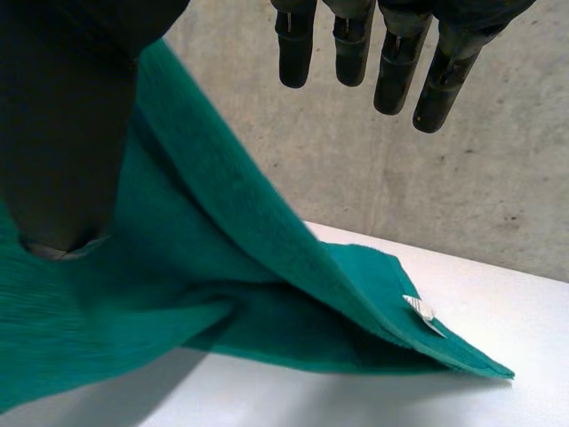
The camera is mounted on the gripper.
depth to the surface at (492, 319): 14.5 in
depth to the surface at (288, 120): 26.9 in
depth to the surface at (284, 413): 9.0 in
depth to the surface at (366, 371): 10.7 in
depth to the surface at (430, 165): 22.1 in
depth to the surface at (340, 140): 24.9 in
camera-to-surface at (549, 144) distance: 18.8 in
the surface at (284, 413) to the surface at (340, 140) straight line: 19.4 in
